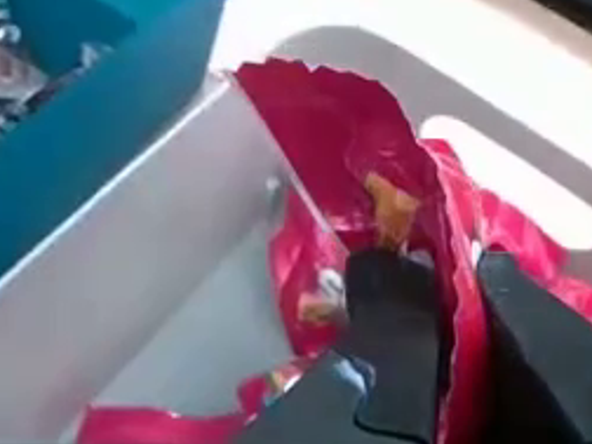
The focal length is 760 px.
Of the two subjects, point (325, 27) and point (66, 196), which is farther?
point (66, 196)

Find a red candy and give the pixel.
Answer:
(348, 179)

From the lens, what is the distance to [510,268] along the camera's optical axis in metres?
0.098

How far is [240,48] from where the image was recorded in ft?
0.974

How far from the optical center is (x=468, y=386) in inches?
3.35

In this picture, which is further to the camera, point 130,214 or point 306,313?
point 306,313

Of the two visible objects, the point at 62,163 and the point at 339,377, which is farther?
the point at 62,163

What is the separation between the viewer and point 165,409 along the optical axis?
0.223m

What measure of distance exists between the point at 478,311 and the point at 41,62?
23.3cm

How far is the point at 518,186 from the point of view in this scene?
0.206m

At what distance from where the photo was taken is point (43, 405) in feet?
0.655

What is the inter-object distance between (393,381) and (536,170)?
144 millimetres

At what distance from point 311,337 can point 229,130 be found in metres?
0.066

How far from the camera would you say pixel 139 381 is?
8.91 inches

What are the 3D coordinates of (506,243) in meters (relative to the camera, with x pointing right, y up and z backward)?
(0.058, -0.006, -0.206)

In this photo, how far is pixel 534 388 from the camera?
2.80 inches

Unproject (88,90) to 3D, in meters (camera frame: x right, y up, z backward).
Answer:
(-0.053, 0.034, -0.204)
